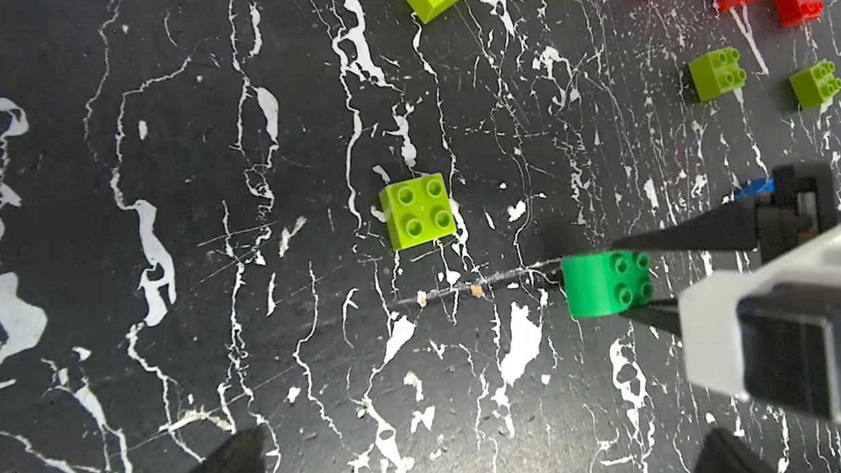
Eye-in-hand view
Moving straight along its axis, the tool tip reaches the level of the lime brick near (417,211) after 14.3 cm.
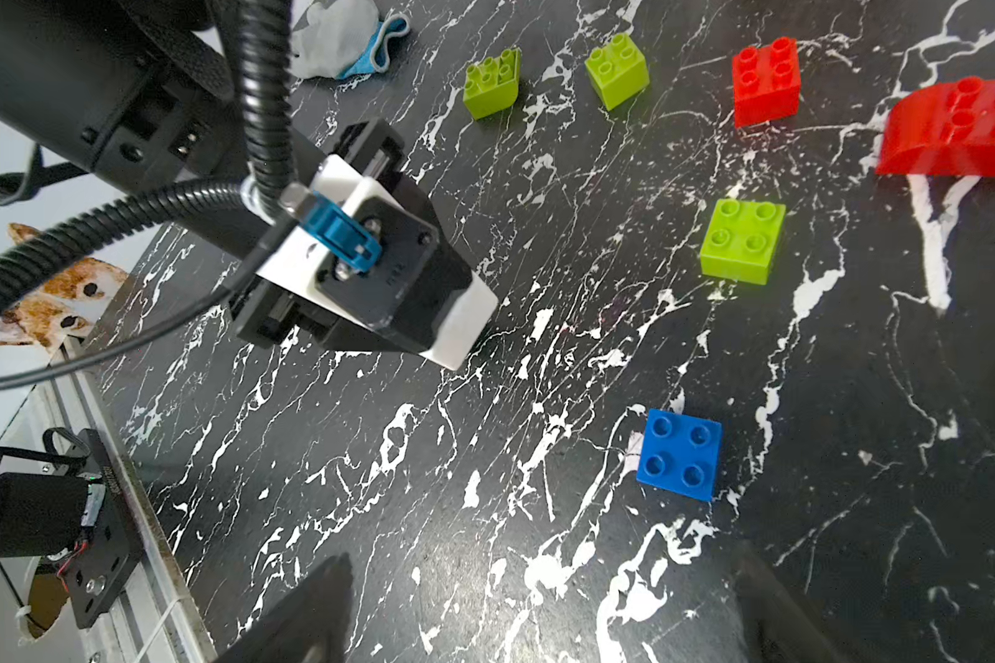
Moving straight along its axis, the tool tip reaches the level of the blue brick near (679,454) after 8.1 cm.
